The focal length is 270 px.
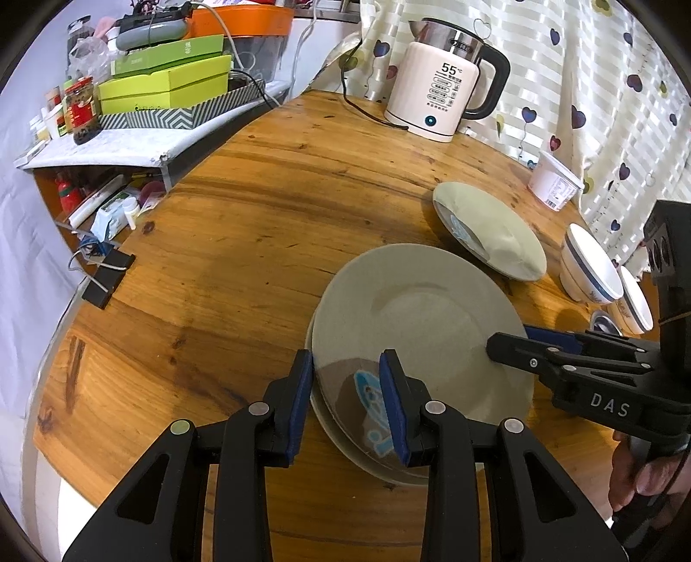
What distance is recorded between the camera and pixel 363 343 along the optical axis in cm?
12.9

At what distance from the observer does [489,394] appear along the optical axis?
131 mm

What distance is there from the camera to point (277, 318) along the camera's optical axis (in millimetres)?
159

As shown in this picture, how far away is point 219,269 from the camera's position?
0.170 meters

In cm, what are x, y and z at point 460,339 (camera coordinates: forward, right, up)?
(15.0, 7.2, -3.1)

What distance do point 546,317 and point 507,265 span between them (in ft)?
0.240

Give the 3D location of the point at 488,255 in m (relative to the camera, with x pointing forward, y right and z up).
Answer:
(0.216, 0.133, 0.031)

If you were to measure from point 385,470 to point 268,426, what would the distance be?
0.203 ft

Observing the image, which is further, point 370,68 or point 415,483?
point 370,68

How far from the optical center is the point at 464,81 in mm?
315

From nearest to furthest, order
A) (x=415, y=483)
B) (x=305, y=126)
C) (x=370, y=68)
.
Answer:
(x=415, y=483), (x=305, y=126), (x=370, y=68)

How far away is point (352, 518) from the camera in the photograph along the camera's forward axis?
0.325 ft

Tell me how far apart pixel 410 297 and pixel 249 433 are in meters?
0.121

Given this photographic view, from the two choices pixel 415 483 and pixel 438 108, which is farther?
pixel 438 108

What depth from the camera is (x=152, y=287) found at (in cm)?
15.0

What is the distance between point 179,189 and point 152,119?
240mm

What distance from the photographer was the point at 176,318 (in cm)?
14.3

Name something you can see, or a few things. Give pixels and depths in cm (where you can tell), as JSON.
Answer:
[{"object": "cream electric kettle", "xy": [445, 100], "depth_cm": 34.9}, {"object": "sage-green top plate", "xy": [426, 320], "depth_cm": 15.2}, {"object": "round wooden tabletop", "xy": [242, 242], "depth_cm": 18.7}, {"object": "black binder clip", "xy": [106, 281]}]
